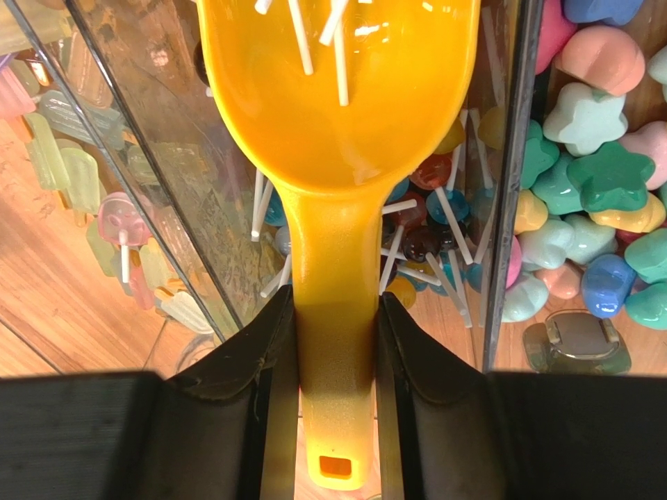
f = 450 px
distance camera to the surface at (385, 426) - 0.10 metres
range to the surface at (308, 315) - 0.12 metres
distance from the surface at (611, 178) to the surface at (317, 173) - 0.09 metres
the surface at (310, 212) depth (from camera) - 0.11 metres
